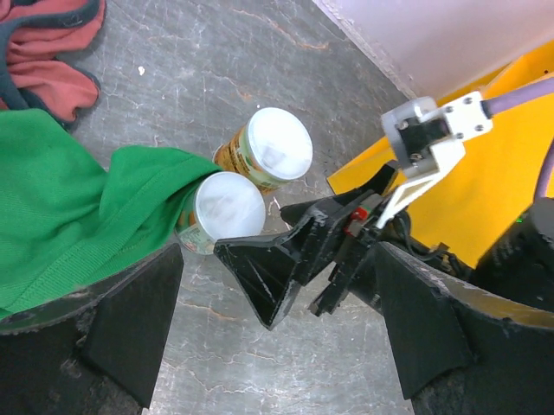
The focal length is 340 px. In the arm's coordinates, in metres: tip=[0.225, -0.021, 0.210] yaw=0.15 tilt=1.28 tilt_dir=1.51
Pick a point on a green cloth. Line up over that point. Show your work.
Green cloth: pixel (78, 222)
Where the gripper would land: (153, 288)
Gap right in the image ≈ -0.070 m
Gap up in the image ≈ 0.045 m
Image right, in the arm's axes = (cos(yaw), sin(yaw)) = (cos(0.15), sin(0.15)) = (0.989, 0.149)
Image up, in the arm's axes = (-sin(yaw), cos(yaw)) = (-0.149, 0.989)
Move = gap right · image right + gap up · image up = -0.070 · (0.989, 0.149) + 0.045 · (-0.149, 0.989) = (-0.076, 0.034) m
Target = tip + move = (0.225, -0.021) + (-0.076, 0.034) = (0.149, 0.013) m
Distance to move = √((-0.076)² + 0.034²) = 0.083 m
Already lined up (within 0.02 m)? 0.083 ≥ 0.02, so no
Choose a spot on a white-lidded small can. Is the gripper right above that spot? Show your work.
White-lidded small can: pixel (270, 150)
Where the gripper would land: (153, 288)
Gap right in the image ≈ 0.071 m
Gap up in the image ≈ 0.123 m
Image right, in the arm's axes = (cos(yaw), sin(yaw)) = (cos(0.15), sin(0.15)) = (0.989, 0.149)
Image up, in the arm's axes = (-sin(yaw), cos(yaw)) = (-0.149, 0.989)
Move = gap right · image right + gap up · image up = 0.071 · (0.989, 0.149) + 0.123 · (-0.149, 0.989) = (0.052, 0.132) m
Target = tip + move = (0.225, -0.021) + (0.052, 0.132) = (0.277, 0.111) m
Distance to move = √(0.052² + 0.132²) = 0.142 m
Lined up (within 0.02 m)? 0.142 ≥ 0.02, so no
